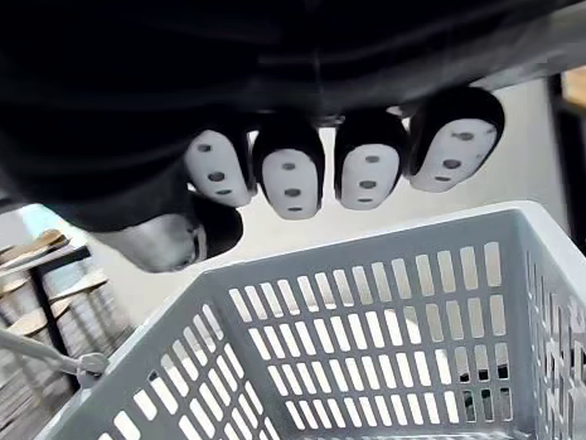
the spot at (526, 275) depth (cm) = 24
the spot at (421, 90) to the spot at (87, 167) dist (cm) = 6
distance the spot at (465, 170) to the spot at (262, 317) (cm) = 30
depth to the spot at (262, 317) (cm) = 35
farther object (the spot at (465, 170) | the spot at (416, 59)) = spot at (465, 170)
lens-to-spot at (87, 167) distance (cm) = 6
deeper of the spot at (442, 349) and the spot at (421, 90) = spot at (442, 349)
